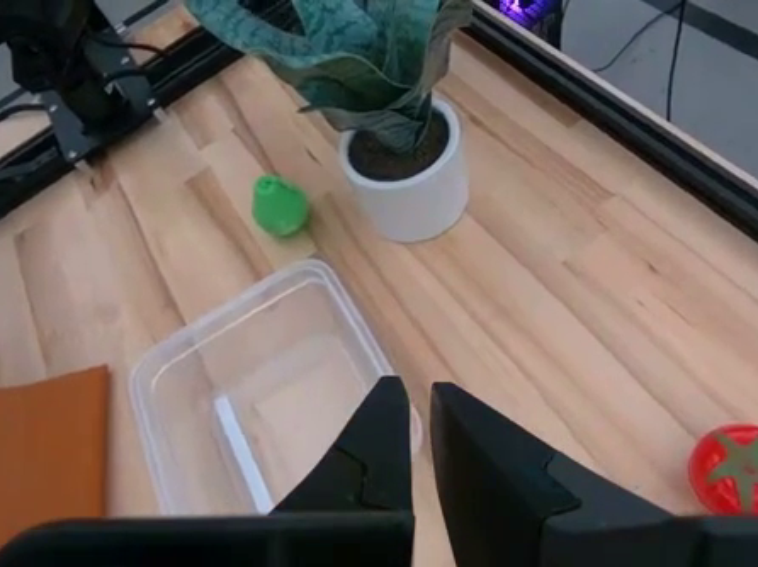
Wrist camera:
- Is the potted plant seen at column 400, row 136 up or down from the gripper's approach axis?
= up
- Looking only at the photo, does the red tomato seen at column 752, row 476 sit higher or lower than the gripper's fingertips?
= lower
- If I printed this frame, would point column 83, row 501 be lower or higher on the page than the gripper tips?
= lower
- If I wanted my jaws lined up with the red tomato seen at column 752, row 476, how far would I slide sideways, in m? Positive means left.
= -0.194
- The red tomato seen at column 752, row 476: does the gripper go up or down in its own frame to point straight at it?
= down
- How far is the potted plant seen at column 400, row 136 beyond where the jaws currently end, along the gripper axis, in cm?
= 30.8
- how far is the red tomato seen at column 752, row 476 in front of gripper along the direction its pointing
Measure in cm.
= 14.0
